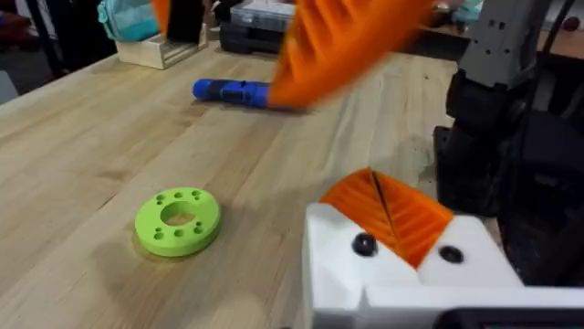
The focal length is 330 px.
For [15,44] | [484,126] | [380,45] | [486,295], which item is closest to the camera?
[380,45]

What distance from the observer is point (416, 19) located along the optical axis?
0.074 m

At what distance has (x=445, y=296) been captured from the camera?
0.109 metres

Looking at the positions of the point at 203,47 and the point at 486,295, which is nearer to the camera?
the point at 486,295

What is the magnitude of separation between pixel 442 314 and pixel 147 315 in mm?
262

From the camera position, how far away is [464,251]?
0.450 feet

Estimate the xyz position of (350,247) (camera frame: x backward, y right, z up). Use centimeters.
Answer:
(-13.7, 2.5, -3.3)

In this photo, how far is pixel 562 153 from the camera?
1020mm

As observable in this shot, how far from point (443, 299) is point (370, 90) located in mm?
630

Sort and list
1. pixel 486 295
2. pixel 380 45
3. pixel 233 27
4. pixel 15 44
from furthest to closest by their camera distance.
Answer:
pixel 15 44, pixel 233 27, pixel 486 295, pixel 380 45

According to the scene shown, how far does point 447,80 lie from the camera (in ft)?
2.508

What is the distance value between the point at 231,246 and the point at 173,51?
0.538 m

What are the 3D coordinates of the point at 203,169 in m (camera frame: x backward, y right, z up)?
(-0.451, -0.117, -0.002)

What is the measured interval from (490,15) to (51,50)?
9.842 feet

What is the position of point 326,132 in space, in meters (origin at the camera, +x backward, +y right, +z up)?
(-0.548, 0.061, 0.059)

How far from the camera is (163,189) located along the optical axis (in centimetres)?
41.4

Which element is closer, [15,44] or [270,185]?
[270,185]

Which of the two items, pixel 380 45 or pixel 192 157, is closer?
pixel 380 45

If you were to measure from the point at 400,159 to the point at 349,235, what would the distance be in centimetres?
38.6

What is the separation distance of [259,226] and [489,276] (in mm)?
275

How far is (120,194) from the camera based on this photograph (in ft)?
1.320

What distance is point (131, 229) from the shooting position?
36.1 cm

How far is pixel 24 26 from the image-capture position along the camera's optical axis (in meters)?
2.956
